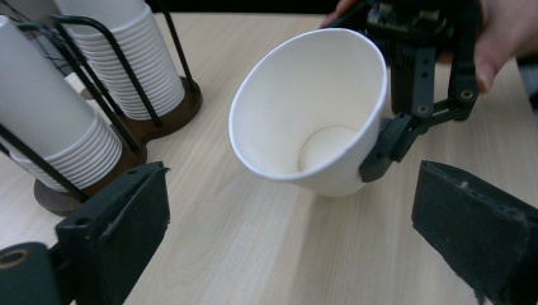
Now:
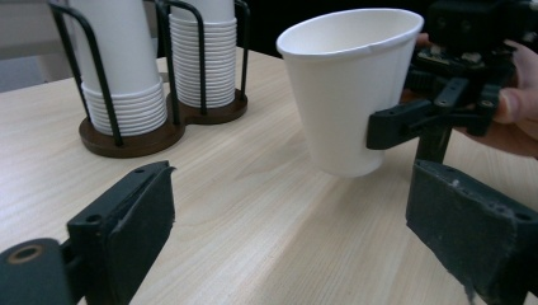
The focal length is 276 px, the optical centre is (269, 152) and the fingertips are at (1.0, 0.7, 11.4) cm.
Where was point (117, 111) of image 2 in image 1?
[62, 170]
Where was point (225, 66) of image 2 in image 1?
[159, 67]
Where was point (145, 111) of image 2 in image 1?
[94, 155]
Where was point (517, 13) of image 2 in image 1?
out of view
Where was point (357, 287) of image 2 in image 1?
[364, 273]
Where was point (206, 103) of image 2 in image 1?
[156, 112]
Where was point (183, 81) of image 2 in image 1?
[121, 99]
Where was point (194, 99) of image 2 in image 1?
[142, 113]
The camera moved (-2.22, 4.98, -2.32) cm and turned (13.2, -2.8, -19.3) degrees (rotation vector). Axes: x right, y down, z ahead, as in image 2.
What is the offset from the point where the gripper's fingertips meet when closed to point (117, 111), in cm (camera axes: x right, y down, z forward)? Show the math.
Match in image 1: (62, 170)
Lens distortion: small
With the camera's turn undone = (62, 170) rotated by (-13.2, 2.8, 19.3) degrees = (75, 166)
Disparity in y = 166 − 111 = 55 px
Pixels from centre = 166 − 152 = 14 px
Depth = (focal length × move down − pixels from centre × move ahead) / disparity = (276 × 4.98 − 14 × (-2.32)) / 55 = (1374.48 − (-32.48)) / 55 = 1406.96 / 55 = 25.6 cm
Right of the camera = (x − centre x) × depth / focal length = (117 − 269) × 25.6 / 276 = -14.1 cm
Down from the camera = (y − centre y) × depth / focal length = (111 − 152) × 25.6 / 276 = -3.8 cm
Offset = (right, down, depth) − fingertips = (-14.1, -3.8, 25.6) − (1.0, 0.7, 11.4) = (-15.1, -4.5, 14.2) cm
Between the fingers? no
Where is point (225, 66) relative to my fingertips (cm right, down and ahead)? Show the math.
Match in image 1: (159, 67)
Lens distortion: small
With the camera's turn undone = (159, 67) rotated by (-13.2, 2.8, 19.3) degrees = (201, 106)
Disparity in y = 106 − 66 = 40 px
Pixels from centre = 106 − 152 = -46 px
Depth = (focal length × move down − pixels from centre × move ahead) / disparity = (276 × 4.98 − (-46) × (-2.32)) / 40 = (1374.48 − 106.72) / 40 = 1267.76 / 40 = 31.7 cm
Right of the camera = (x − centre x) × depth / focal length = (225 − 269) × 31.7 / 276 = -5.1 cm
Down from the camera = (y − centre y) × depth / focal length = (66 − 152) × 31.7 / 276 = -9.9 cm
Offset = (right, down, depth) − fingertips = (-5.1, -9.9, 31.7) − (1.0, 0.7, 11.4) = (-6.1, -10.6, 20.3) cm
Between the fingers? no
